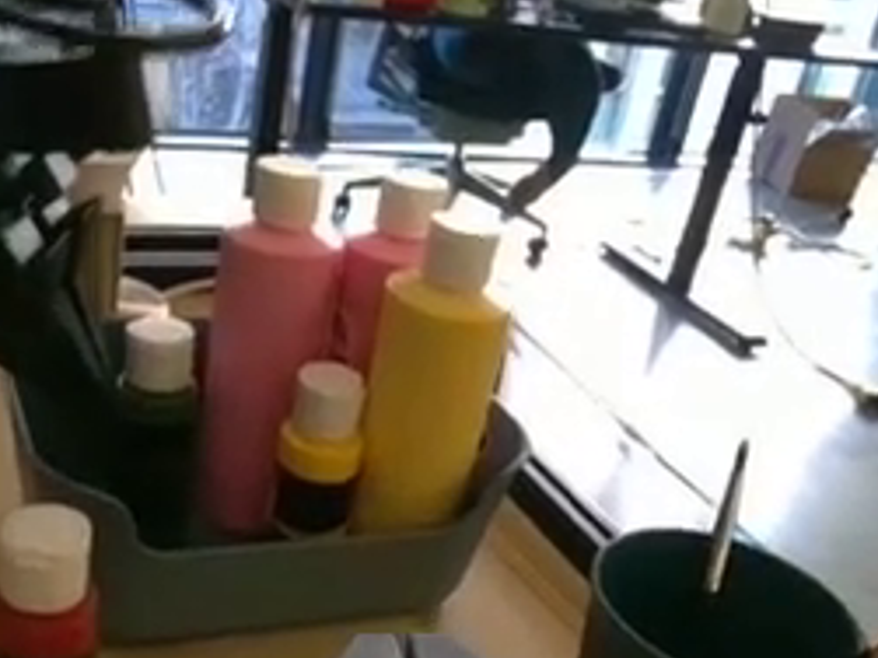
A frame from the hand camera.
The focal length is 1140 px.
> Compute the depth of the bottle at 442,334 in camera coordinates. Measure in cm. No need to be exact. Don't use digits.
Forty-two centimetres.
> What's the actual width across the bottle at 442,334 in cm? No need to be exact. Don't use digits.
Five centimetres.
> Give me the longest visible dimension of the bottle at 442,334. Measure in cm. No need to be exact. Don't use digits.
Thirteen centimetres.
